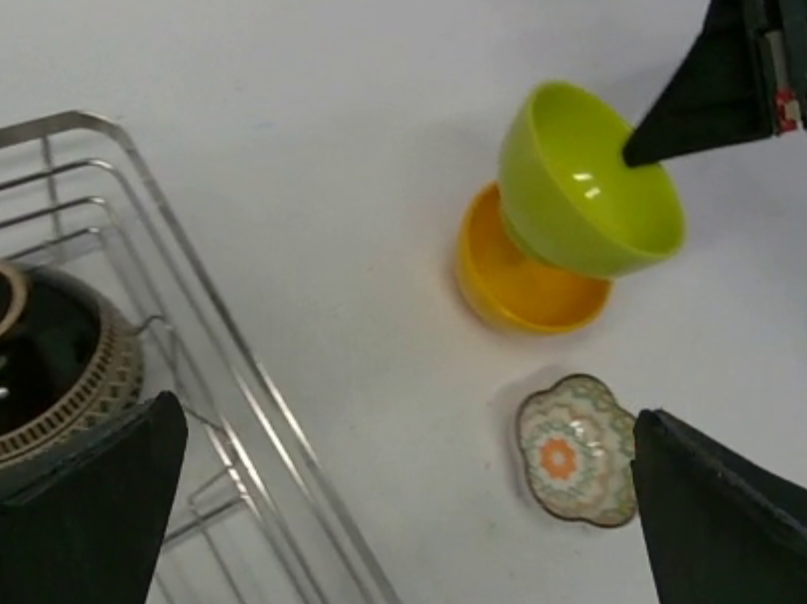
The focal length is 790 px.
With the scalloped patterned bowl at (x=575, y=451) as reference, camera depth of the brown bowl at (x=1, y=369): closer.
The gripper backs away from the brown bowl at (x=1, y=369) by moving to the right.
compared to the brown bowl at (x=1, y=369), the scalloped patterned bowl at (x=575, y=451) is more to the right in this shot.
